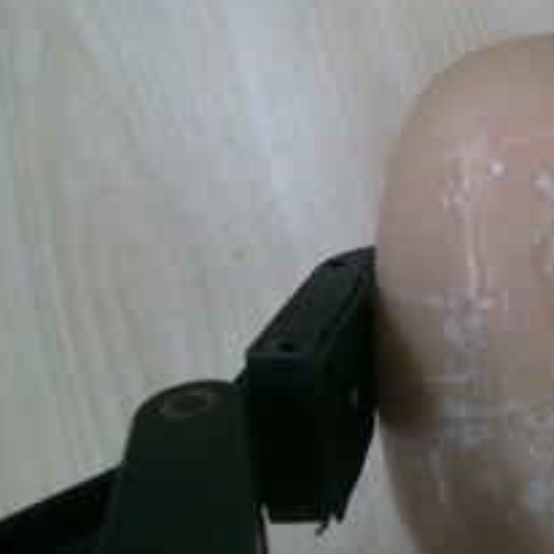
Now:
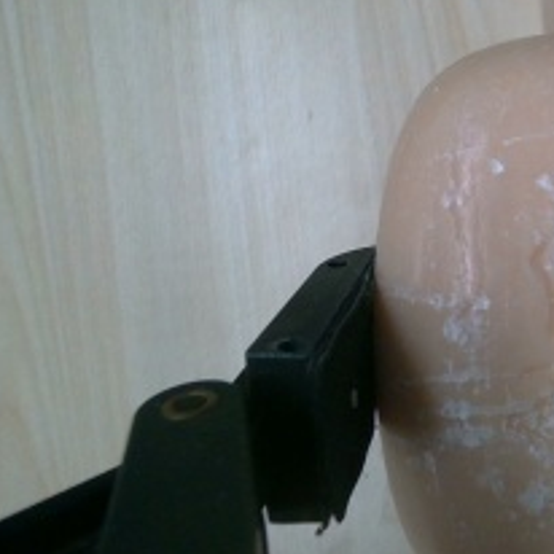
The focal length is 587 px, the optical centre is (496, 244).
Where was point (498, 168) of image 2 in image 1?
moved
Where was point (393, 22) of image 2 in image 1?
out of view
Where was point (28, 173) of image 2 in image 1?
out of view
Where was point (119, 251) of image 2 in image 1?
out of view
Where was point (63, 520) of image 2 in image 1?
on the gripper
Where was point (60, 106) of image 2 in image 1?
out of view
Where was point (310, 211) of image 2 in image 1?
out of view
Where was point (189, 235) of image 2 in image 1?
out of view
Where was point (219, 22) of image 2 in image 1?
out of view
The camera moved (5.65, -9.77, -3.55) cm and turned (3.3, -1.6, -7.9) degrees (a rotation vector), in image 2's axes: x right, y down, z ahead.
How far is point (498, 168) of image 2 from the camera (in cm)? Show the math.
In image 1: it moved, so can't triangulate
Depth by eye ≈ 7.4 cm
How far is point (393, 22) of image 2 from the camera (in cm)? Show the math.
In image 1: out of view, so can't triangulate
Depth by eye ≈ 17.4 cm
